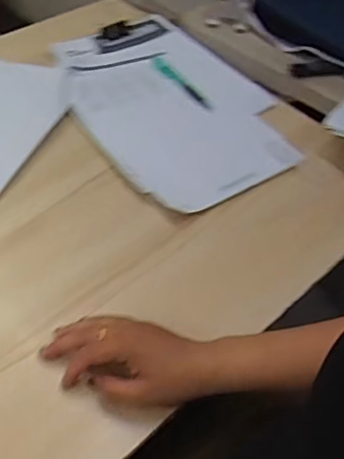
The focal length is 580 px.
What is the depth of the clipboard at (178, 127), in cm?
82.0
